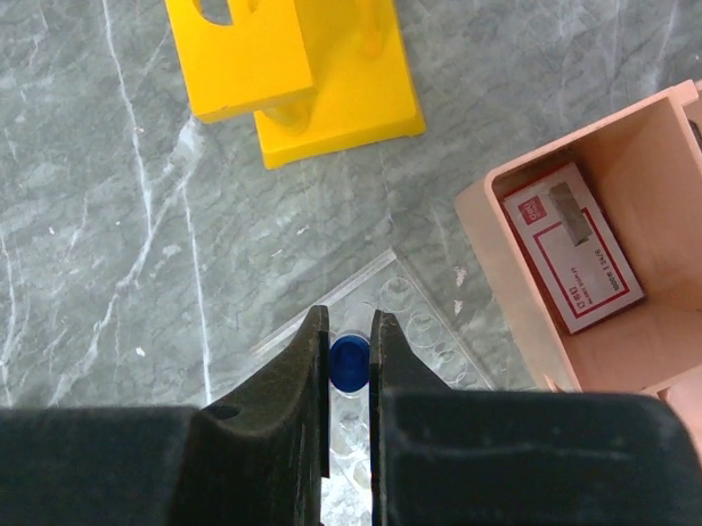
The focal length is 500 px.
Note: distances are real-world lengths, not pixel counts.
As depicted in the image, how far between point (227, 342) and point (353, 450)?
0.273 ft

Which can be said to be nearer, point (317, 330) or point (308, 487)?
point (308, 487)

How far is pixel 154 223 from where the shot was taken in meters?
0.251

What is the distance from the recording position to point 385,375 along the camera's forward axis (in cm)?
9.3

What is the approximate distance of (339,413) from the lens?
0.808 feet

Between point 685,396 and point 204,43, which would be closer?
point 204,43

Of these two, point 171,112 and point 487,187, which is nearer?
point 487,187

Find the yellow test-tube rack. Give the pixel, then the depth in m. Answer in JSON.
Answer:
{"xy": [286, 60], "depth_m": 0.150}

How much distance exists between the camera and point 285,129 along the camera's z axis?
221 mm

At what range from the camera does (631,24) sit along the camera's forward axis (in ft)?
0.736

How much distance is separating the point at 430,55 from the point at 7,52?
209 millimetres

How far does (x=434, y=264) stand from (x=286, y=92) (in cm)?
11.8

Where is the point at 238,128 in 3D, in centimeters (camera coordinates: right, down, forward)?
(-5.4, -6.6, 24.4)

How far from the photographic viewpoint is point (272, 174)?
0.244 m

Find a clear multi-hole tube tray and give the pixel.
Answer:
(417, 318)

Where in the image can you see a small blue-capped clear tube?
[348, 363]

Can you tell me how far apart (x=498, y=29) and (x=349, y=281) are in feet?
0.460

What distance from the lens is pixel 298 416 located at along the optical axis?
7.7cm

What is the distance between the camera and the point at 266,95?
151 millimetres

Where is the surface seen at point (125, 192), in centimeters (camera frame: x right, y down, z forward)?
(-11.1, -3.5, 25.2)
